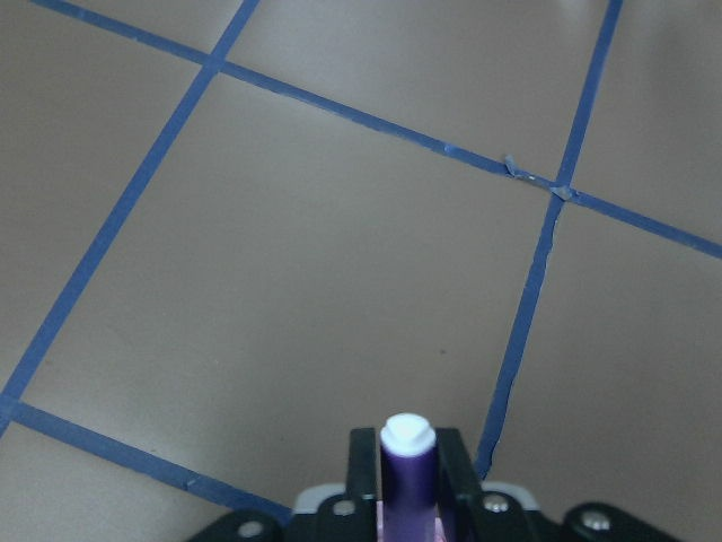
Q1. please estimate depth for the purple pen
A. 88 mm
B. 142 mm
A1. B.

